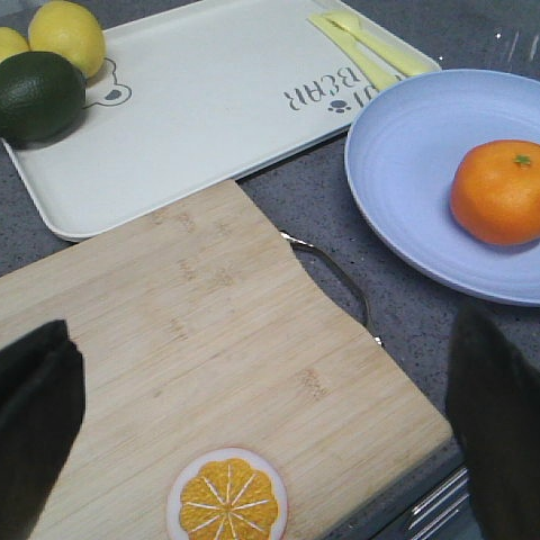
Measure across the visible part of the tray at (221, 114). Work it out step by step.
True span: about 37.6 cm
Edge pixels: (15, 166), (377, 24)
Span in the image = sqrt((377 - 15)^2 + (166 - 24)^2) = 389 px
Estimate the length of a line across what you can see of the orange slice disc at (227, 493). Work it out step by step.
True span: about 5.8 cm
Edge pixels: (169, 493), (286, 493)
Span in the image = 286 - 169 = 117 px
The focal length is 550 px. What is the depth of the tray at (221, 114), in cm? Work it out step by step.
Depth = focal length * true span / span in the image = 550 * 37.6 / 389 = 53.2 cm
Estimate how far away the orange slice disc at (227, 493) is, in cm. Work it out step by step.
Depth = focal length * true span / span in the image = 550 * 5.8 / 117 = 27.3 cm
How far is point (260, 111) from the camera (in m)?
0.50
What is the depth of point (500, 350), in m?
0.09
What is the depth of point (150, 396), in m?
0.31
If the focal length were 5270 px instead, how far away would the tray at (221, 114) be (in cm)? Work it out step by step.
Depth = focal length * true span / span in the image = 5270 * 37.6 / 389 = 509.4 cm
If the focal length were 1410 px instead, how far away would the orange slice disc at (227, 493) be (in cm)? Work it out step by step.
Depth = focal length * true span / span in the image = 1410 * 5.8 / 117 = 69.9 cm
